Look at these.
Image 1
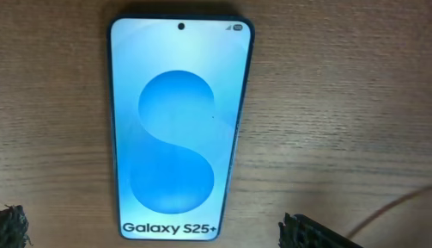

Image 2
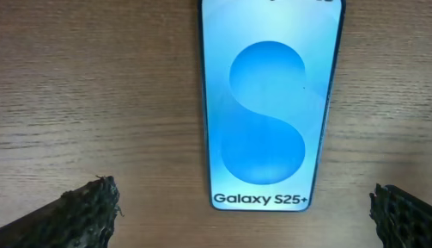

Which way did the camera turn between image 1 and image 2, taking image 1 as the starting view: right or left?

left

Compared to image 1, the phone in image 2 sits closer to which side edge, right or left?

right

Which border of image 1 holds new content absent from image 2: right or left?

right

